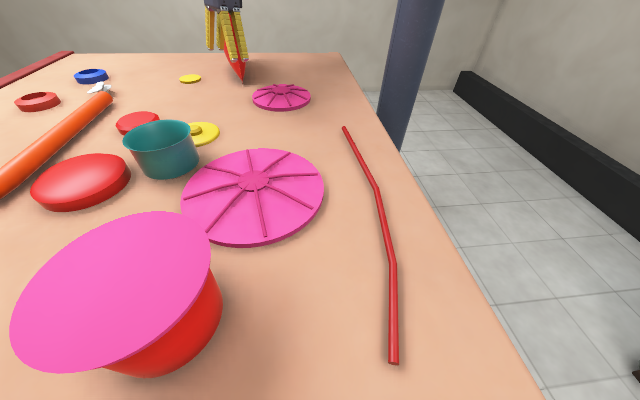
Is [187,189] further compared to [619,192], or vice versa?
[619,192]

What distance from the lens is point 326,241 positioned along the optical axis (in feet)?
1.29

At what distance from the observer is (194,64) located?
3.236 ft

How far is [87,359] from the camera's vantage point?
179 millimetres

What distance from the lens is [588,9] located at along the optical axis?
1.68m

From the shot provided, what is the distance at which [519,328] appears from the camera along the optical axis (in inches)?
40.50

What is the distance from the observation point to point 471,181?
5.581ft

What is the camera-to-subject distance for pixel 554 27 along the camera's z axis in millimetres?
1894

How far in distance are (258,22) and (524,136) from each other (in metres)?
2.48

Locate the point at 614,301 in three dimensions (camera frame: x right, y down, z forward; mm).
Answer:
(1338, 461, 1121)

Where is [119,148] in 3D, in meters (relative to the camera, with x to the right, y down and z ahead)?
(-0.457, -0.117, 0.562)

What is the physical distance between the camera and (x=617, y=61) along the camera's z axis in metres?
1.54

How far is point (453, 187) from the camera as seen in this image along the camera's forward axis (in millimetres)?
1652

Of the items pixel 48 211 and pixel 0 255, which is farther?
pixel 48 211

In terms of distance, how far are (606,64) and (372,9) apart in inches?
69.03

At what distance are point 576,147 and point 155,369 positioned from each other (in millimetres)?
2389

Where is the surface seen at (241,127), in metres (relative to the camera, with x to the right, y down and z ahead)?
(-0.204, -0.189, 0.643)

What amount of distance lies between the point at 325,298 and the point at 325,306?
0.01 m

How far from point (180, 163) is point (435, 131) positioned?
7.218 ft

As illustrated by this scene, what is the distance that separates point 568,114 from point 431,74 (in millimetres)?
1322

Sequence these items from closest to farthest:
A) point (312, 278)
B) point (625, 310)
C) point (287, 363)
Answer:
1. point (287, 363)
2. point (312, 278)
3. point (625, 310)

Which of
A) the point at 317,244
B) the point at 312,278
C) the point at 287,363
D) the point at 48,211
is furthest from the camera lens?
the point at 48,211

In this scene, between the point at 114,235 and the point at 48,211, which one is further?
the point at 48,211
